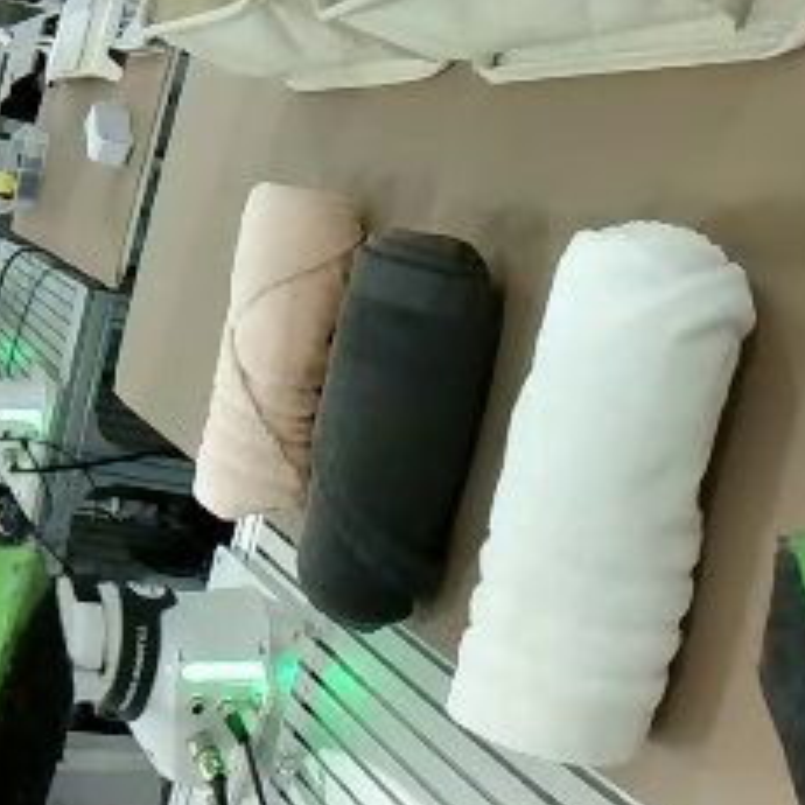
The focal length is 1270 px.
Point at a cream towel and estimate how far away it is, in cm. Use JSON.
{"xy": [271, 341], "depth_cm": 79.7}
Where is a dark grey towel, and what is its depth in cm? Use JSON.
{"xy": [397, 421], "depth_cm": 63.3}
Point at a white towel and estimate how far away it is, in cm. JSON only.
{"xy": [610, 481], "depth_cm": 47.0}
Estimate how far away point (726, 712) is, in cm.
46.9
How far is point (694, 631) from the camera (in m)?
0.496
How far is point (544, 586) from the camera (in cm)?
47.3
